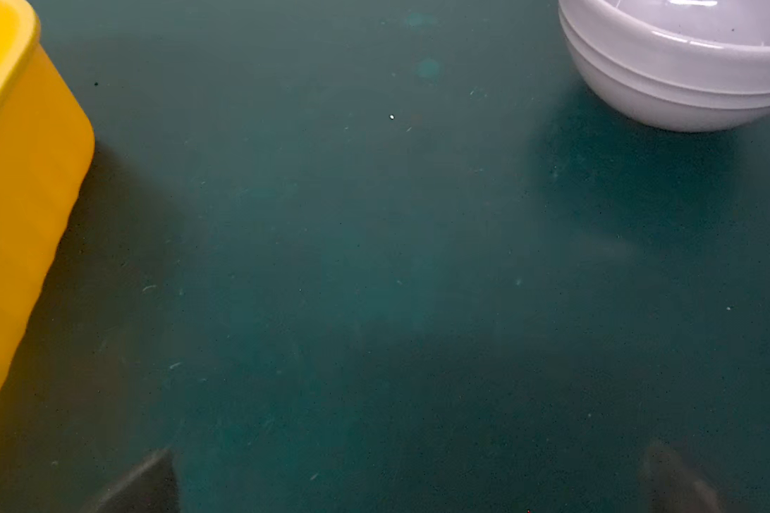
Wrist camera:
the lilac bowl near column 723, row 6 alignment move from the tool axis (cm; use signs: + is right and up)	16.2, 6.7
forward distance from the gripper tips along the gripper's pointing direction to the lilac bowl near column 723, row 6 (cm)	19.3
